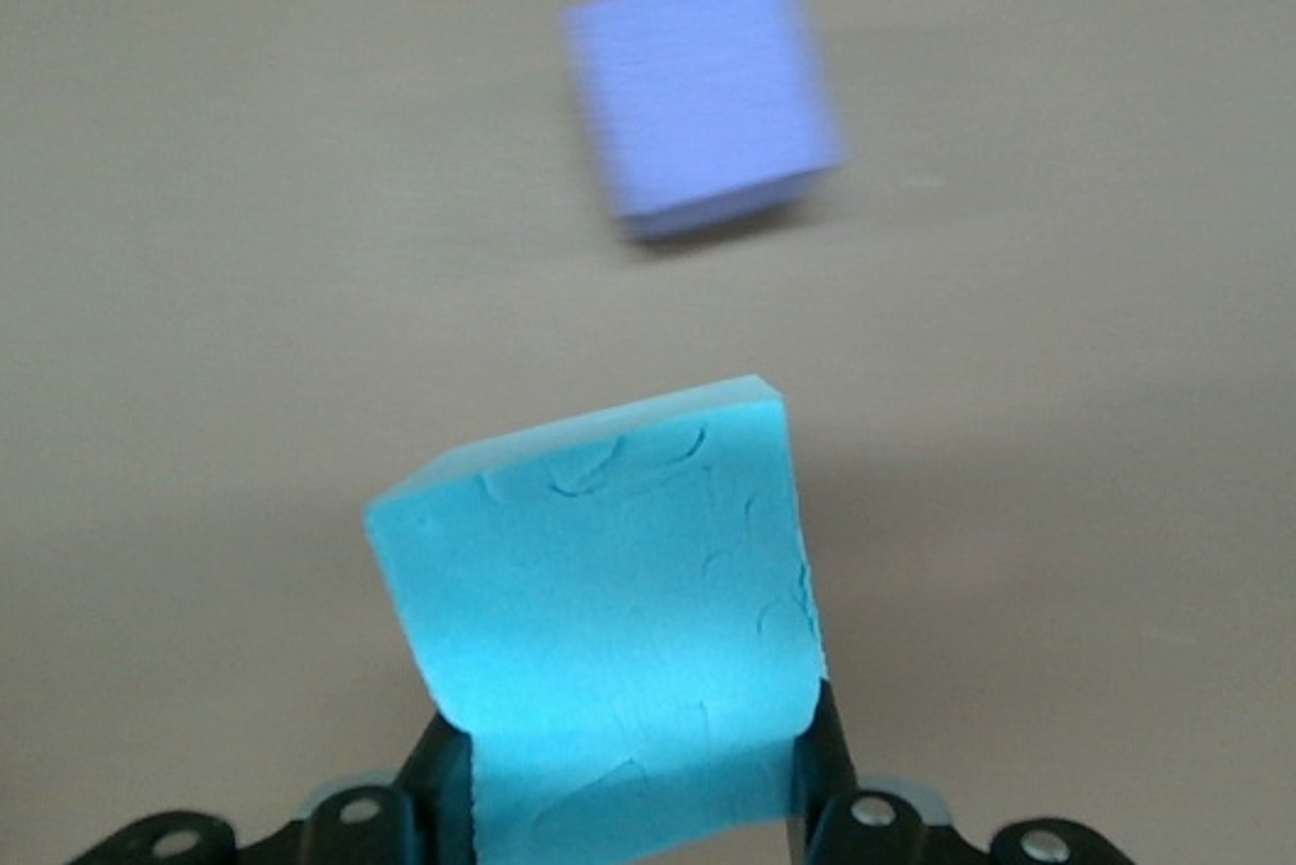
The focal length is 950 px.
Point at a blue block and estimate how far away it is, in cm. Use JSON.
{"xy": [599, 574], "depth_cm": 12.9}
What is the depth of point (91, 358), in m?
0.301
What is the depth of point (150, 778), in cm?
30.7
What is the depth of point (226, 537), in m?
0.305
